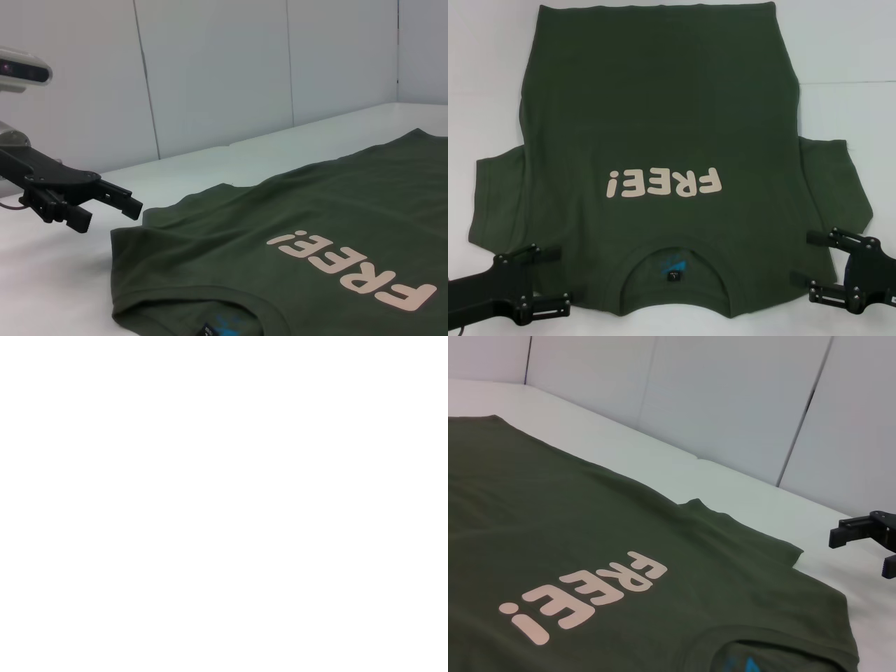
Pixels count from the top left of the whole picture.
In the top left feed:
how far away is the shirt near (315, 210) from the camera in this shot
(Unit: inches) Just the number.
21.4

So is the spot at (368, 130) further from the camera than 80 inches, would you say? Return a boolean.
False

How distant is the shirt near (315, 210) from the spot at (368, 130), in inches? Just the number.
19.5

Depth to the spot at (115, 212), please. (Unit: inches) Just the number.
25.3

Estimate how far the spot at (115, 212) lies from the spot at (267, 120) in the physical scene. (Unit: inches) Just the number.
21.7

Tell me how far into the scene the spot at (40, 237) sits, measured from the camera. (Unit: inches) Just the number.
22.9

